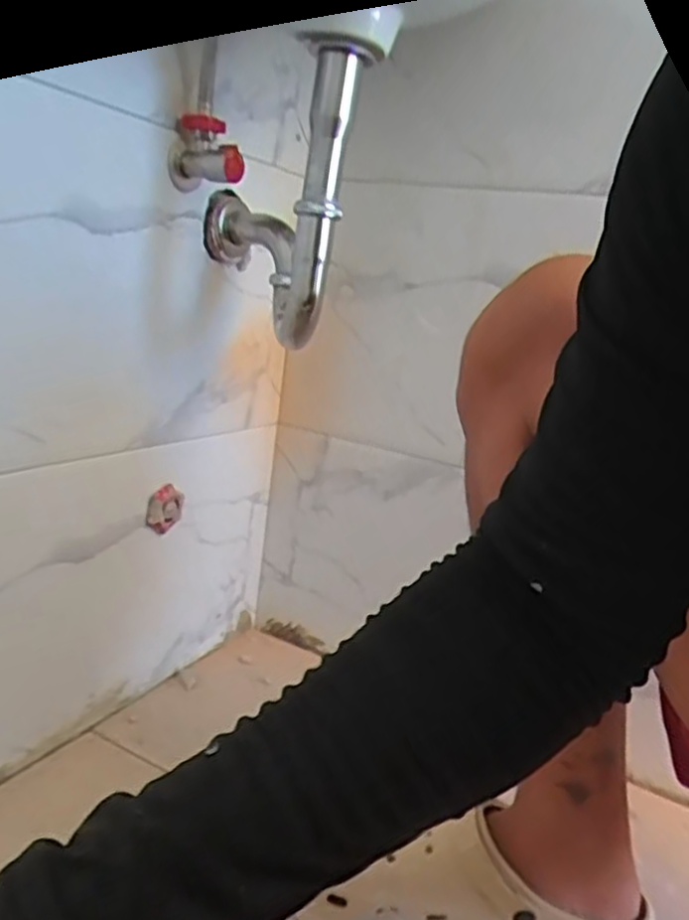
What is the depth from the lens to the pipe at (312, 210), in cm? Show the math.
Edges: (346, 46), (282, 345)
Real size across the view ≈ 27.9 cm
Apparent size = √((346 − 282)² + (345 − 46)²) = 306 px
Focal length ≈ 730 px
Depth = focal length × real size ÷ apparent size = 730 × 27.9 ÷ 306 = 66.6 cm
